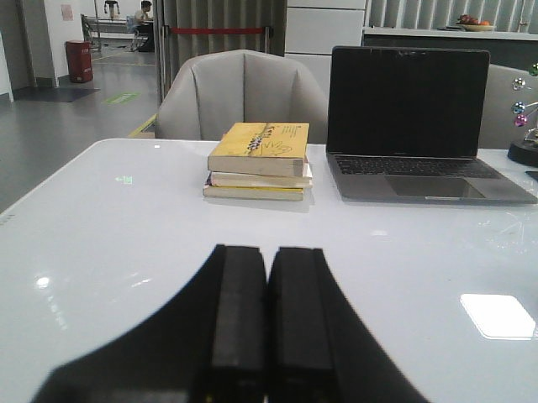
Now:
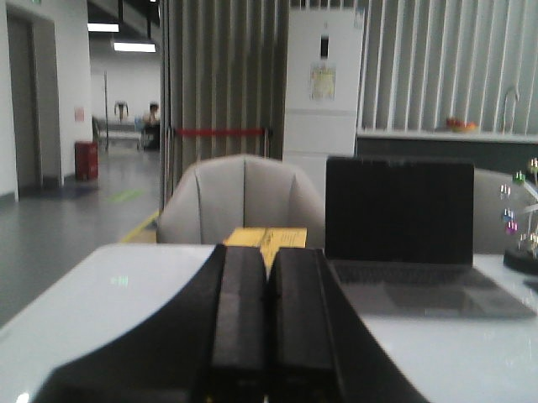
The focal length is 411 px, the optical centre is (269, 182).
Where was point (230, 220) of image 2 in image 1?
[230, 116]
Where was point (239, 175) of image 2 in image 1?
[239, 70]
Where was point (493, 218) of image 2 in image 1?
[502, 113]
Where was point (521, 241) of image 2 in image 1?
[529, 132]
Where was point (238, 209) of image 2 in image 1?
[238, 105]
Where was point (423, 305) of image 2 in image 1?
[424, 192]
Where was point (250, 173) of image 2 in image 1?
[249, 68]
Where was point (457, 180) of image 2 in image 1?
[471, 68]
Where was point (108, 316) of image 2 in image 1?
[109, 201]
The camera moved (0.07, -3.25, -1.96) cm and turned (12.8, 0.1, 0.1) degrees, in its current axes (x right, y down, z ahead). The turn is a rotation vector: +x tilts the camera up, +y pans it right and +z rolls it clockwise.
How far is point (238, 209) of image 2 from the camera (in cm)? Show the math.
In image 1: (238, 105)
Lens distortion: small
Without the rotation = (238, 105) rotated by (-12.8, -0.1, -0.1) degrees = (238, 198)
Disparity in y = 198 - 209 = -11 px
Pixels from centre = 198 - 182 = 16 px
Depth = (focal length * move down - pixels from centre * move ahead) / disparity = (411 * (-3.25) - 16 * (-1.96)) / (-11) = (-1335.75 - (-31.36)) / (-11) = -1304.39 / (-11) = 118.6 cm
